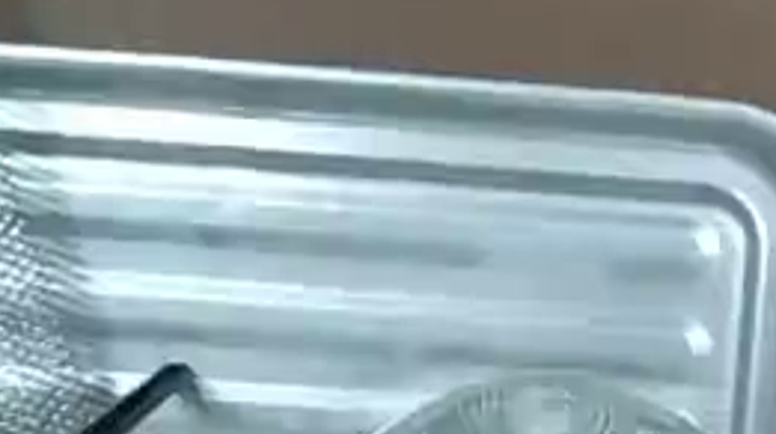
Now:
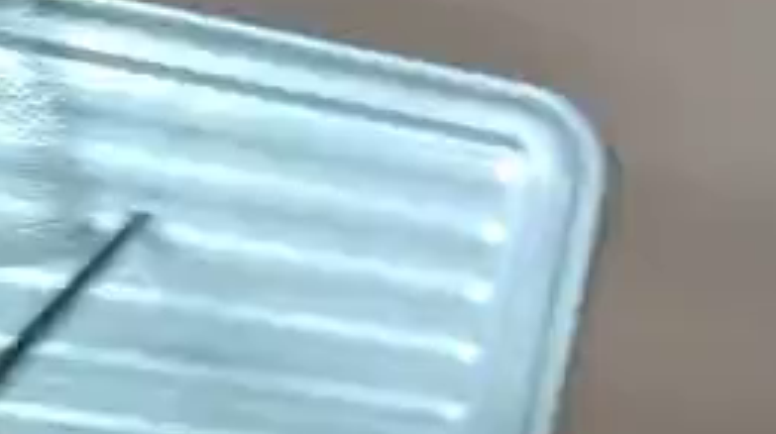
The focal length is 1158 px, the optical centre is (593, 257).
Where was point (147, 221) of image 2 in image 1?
[186, 376]
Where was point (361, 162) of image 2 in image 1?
[489, 252]
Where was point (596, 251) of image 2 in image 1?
out of view
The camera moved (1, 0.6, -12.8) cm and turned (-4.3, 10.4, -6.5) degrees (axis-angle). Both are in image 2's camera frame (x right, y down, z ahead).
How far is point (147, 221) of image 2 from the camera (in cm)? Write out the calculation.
Same point in image 1: (186, 376)
Lens distortion: small
Without the rotation = (186, 376) rotated by (4.3, -10.4, 6.5) degrees = (-74, 232)
Shift in x = -74 - 147 = -221 px
Pixels from centre = -74 - 593 = -667 px
Depth = (focal length * move right - pixels from centre * move ahead) / shift = (1158 * 1 - (-667) * (-12.8)) / (-221) = (1158 - 8537.6) / (-221) = -7379.6 / (-221) = 33.4 cm
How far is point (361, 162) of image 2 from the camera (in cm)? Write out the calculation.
Same point in image 1: (489, 252)
Lens distortion: small
Without the rotation = (489, 252) rotated by (4.3, -10.4, 6.5) degrees = (277, 139)
Shift in x = 277 - 361 = -84 px
Pixels from centre = 277 - 593 = -316 px
Depth = (focal length * move right - pixels from centre * move ahead) / shift = (1158 * 1 - (-316) * (-12.8)) / (-84) = (1158 - 4044.8) / (-84) = -2886.8 / (-84) = 34.4 cm
